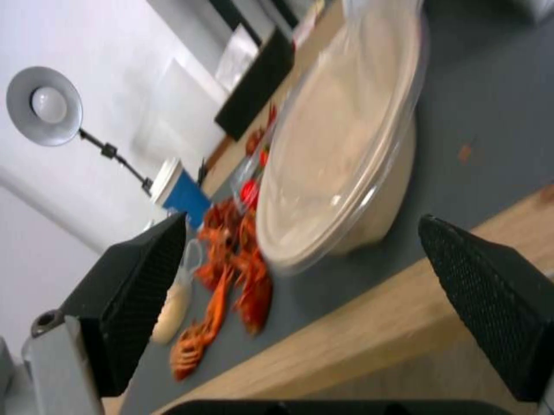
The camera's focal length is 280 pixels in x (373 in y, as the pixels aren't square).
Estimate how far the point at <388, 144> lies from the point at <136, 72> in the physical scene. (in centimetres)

85.7 cm.

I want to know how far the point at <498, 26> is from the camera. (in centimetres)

21.0 cm.

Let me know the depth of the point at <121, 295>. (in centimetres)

7.5 cm.

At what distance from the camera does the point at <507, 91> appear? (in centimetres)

17.8 cm.

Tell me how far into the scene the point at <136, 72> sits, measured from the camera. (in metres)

0.804 m.

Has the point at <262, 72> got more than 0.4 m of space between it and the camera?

Yes.

